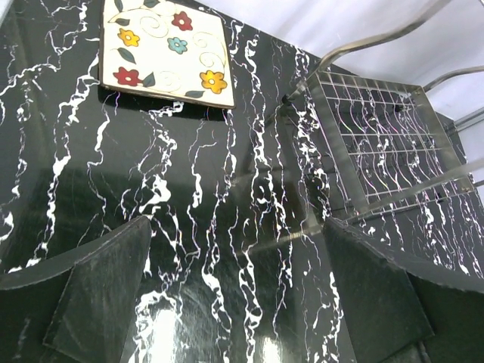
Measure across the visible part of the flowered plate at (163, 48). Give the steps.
Actual size ≈ 20.6 cm
Edges: (102, 39), (227, 59)
Size in pixels = √((227 - 102)² + (59 - 39)²) = 127 px
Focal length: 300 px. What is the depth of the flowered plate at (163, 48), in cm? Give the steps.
Depth = focal length × actual size / size in pixels = 300 × 20.6 / 127 = 48.7 cm
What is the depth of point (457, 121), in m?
0.918
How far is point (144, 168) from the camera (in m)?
0.408
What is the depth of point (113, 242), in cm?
10.3
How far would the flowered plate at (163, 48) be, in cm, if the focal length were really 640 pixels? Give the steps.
Depth = focal length × actual size / size in pixels = 640 × 20.6 / 127 = 103.8 cm
